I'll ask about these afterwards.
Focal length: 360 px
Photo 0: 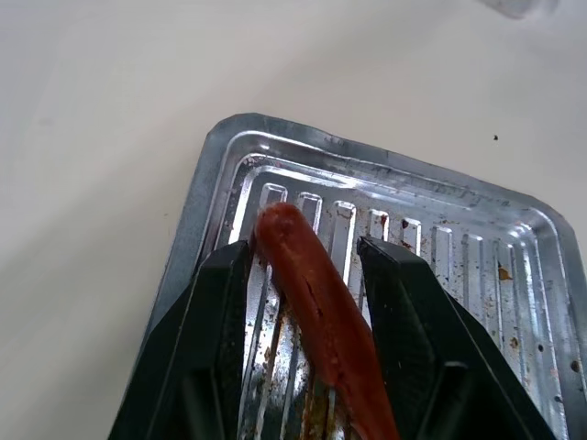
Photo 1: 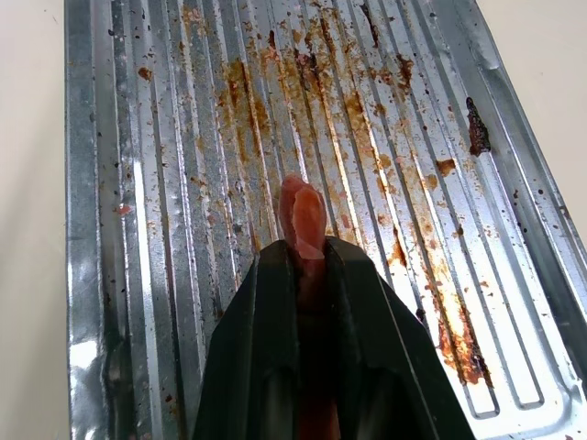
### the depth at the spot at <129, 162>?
0.127 metres

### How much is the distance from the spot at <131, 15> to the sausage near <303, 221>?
0.118 metres

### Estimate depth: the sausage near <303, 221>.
0.096 metres

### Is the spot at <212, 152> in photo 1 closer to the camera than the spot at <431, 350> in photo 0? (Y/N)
N

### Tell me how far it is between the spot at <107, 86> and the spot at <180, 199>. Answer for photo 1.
0.051 metres

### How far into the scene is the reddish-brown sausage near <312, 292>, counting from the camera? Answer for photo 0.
0.103 metres

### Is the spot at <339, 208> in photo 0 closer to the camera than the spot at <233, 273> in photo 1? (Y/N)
N

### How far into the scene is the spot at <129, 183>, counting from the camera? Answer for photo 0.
0.129 metres

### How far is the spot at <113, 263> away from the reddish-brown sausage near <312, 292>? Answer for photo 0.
0.065 metres

